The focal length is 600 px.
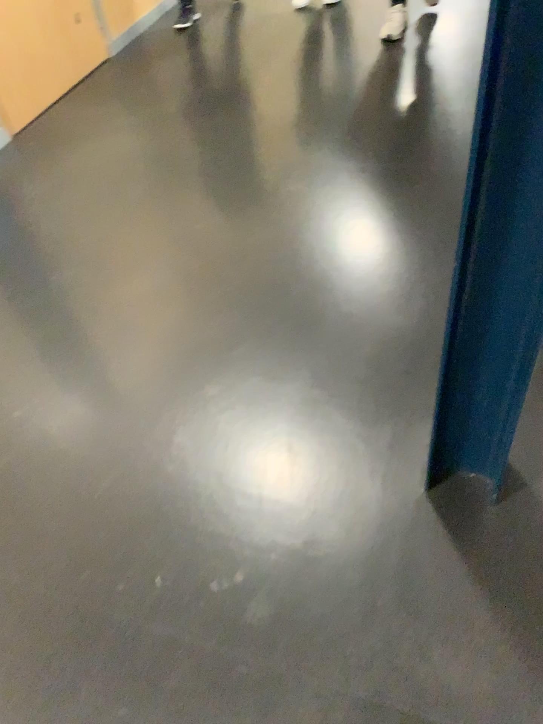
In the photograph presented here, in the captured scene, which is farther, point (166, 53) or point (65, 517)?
point (166, 53)

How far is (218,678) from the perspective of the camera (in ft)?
3.88

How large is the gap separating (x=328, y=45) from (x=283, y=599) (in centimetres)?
312

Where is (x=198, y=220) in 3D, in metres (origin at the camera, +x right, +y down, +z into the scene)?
(-0.28, -0.52, 2.32)

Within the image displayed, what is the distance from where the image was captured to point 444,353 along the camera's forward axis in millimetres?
1133

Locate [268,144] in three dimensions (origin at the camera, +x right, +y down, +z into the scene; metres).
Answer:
(-0.01, -0.94, 2.69)

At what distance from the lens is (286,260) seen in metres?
2.09

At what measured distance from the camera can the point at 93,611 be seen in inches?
51.4

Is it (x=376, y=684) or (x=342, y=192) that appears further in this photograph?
(x=342, y=192)

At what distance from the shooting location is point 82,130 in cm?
301

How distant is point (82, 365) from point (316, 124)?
1.64 metres

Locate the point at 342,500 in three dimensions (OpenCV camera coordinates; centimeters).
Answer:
(17, 35, 142)

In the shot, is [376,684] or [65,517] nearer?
[376,684]

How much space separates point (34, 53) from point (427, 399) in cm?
280

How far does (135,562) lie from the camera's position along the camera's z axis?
4.49 feet

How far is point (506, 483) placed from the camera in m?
1.35

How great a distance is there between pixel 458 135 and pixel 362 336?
1323 millimetres

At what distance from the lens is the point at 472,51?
3145 millimetres

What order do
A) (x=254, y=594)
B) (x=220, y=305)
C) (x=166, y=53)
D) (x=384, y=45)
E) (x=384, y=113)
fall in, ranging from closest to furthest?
1. (x=254, y=594)
2. (x=220, y=305)
3. (x=384, y=113)
4. (x=384, y=45)
5. (x=166, y=53)

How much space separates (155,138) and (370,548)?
88.0 inches

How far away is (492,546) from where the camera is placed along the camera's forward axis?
4.25 feet

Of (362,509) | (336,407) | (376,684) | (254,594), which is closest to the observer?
(376,684)

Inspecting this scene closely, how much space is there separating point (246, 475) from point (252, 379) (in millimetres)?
318
